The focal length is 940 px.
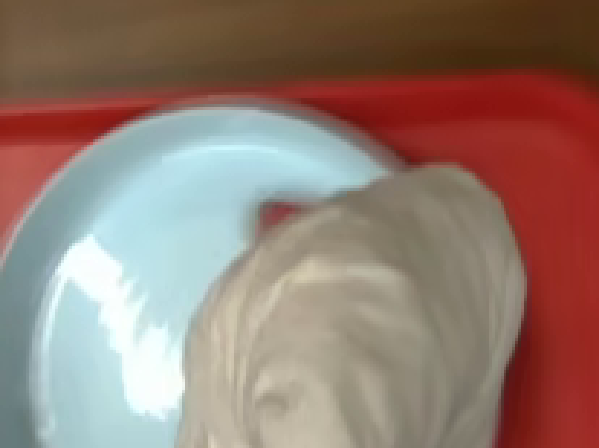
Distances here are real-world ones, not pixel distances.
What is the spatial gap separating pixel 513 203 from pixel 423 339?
225 millimetres

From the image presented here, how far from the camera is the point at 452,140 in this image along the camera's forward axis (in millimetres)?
319

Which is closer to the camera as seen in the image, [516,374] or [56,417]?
[516,374]

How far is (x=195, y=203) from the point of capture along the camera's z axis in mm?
340

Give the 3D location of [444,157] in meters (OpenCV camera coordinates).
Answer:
(0.050, -0.023, 0.320)

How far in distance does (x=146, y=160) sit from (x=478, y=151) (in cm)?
11.7

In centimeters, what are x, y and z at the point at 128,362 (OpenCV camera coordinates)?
(-6.1, 4.9, 34.6)

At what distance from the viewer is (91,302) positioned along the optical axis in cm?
35.0

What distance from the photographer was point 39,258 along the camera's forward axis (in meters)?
0.346

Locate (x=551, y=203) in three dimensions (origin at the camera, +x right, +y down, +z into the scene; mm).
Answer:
(84, -7, 308)

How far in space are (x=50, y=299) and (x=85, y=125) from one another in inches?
2.57

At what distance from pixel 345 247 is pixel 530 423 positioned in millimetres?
227

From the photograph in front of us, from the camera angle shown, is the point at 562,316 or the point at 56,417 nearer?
the point at 562,316

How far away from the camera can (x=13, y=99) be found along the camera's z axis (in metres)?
0.376

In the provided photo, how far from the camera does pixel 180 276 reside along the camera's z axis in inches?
13.44

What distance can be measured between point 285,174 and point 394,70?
2.13 inches

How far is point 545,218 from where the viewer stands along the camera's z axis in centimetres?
30.8

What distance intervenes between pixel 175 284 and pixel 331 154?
76 millimetres

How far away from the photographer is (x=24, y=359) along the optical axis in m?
0.351

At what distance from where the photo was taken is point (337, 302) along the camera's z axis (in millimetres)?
96
